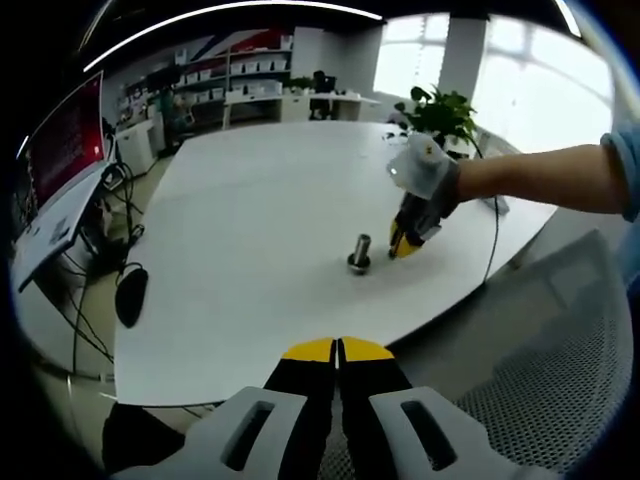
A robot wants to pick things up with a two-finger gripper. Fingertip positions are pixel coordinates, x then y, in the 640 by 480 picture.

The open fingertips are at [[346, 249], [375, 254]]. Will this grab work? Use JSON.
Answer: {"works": true}

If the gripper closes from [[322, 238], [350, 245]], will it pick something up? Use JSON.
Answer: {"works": false, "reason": "misses"}

